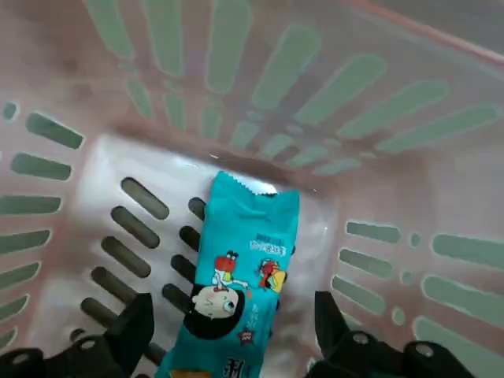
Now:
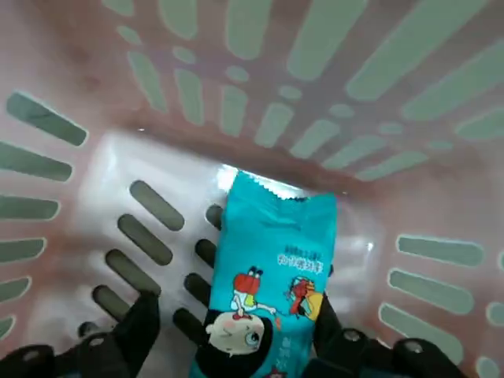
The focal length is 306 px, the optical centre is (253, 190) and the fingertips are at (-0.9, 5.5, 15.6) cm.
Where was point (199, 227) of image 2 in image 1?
[182, 216]
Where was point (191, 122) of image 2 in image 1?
[175, 128]
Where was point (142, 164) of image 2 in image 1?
[131, 162]
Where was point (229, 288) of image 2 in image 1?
[211, 267]
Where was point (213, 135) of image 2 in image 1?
[194, 139]
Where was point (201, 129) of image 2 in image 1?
[184, 134]
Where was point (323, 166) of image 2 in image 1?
[286, 164]
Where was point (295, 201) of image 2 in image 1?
[266, 197]
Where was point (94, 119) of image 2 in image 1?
[89, 126]
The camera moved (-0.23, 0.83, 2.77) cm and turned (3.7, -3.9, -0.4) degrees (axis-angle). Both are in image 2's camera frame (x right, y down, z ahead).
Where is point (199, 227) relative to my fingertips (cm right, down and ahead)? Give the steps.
Match in image 1: (182, 216)
Lens distortion: small
With the camera's turn undone = (182, 216) rotated by (-3.7, 3.9, 0.4) degrees = (203, 235)
Parallax in y = 235 - 227 = 8 px, too small to triangulate
Depth ≈ 15.7 cm
Right of the camera = (x - centre x) * depth / focal length = (199 - 253) * 15.7 / 306 = -2.8 cm
Down from the camera = (y - centre y) * depth / focal length = (227 - 190) * 15.7 / 306 = 1.9 cm
Offset = (right, down, depth) - fingertips = (-2.8, 1.9, 15.7) - (-0.9, 5.5, 15.6) = (-1.9, -3.6, 0.1) cm
Between the fingers? no
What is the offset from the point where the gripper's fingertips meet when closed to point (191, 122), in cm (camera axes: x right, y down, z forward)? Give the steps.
Match in image 1: (175, 128)
Lens distortion: small
With the camera's turn undone = (175, 128) rotated by (-3.7, 3.9, 0.4) degrees = (198, 149)
Parallax in y = 149 - 122 = 27 px
Pixels from centre = 149 - 190 = -41 px
Depth = (focal length * move down - pixels from centre * move ahead) / parallax = (306 * 0.83 - (-41) * 2.77) / 27 = (253.98 - (-113.57)) / 27 = 367.55 / 27 = 13.6 cm
Right of the camera = (x - centre x) * depth / focal length = (191 - 253) * 13.6 / 306 = -2.8 cm
Down from the camera = (y - centre y) * depth / focal length = (122 - 190) * 13.6 / 306 = -3.0 cm
Offset = (right, down, depth) - fingertips = (-2.8, -3.0, 13.6) - (-0.9, 5.5, 15.6) = (-1.9, -8.5, -2.0) cm
Between the fingers? no
